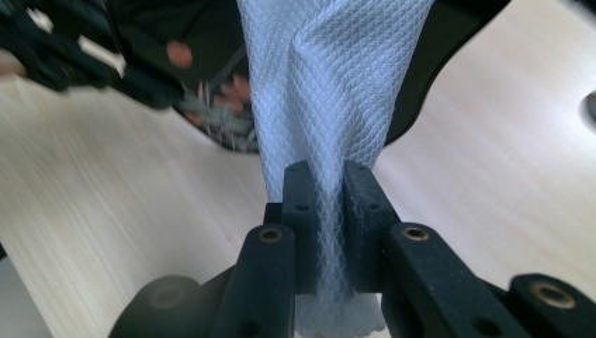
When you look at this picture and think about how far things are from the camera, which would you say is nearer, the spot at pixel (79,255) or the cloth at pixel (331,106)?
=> the cloth at pixel (331,106)
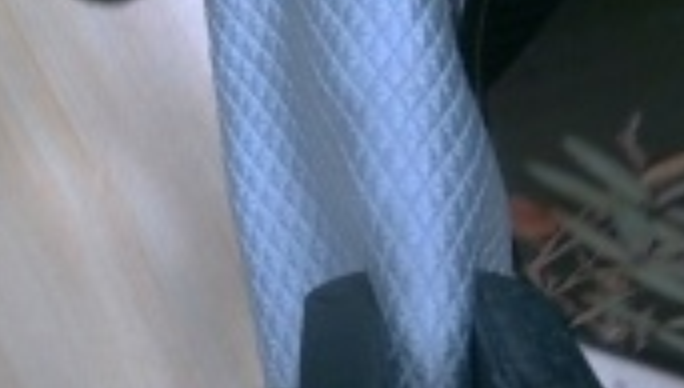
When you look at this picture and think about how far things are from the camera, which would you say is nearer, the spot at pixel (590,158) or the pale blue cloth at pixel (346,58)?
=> the pale blue cloth at pixel (346,58)
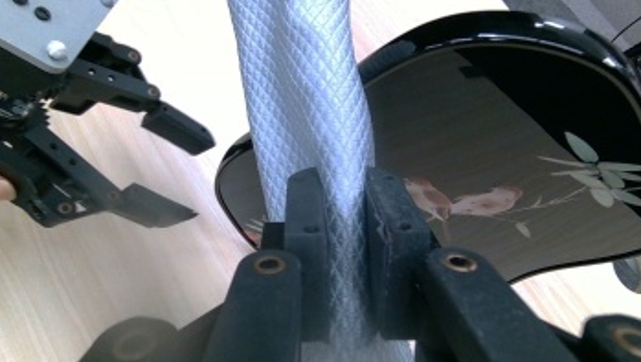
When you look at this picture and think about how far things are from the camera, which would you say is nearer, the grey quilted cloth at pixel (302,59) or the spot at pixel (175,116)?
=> the grey quilted cloth at pixel (302,59)
